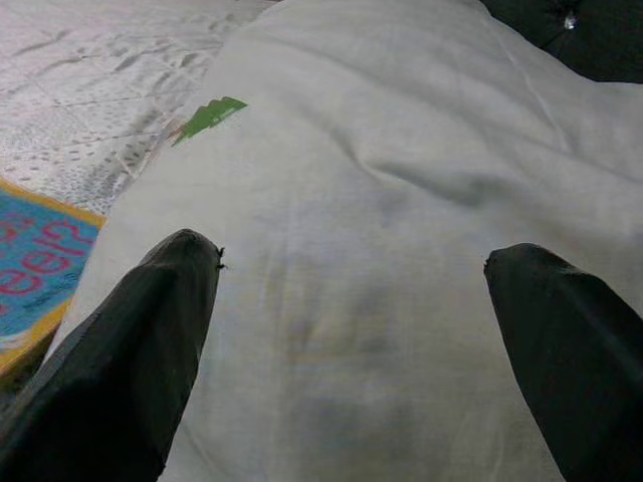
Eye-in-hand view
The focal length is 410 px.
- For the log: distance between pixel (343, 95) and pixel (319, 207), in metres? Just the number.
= 0.065
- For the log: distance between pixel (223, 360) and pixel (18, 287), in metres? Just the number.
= 0.206
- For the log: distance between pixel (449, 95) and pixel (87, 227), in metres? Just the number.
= 0.287
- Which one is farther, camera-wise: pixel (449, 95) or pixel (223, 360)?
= pixel (449, 95)
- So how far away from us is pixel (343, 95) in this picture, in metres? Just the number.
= 0.185
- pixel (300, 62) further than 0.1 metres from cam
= yes
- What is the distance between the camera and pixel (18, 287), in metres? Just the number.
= 0.270
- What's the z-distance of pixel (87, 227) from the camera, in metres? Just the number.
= 0.326
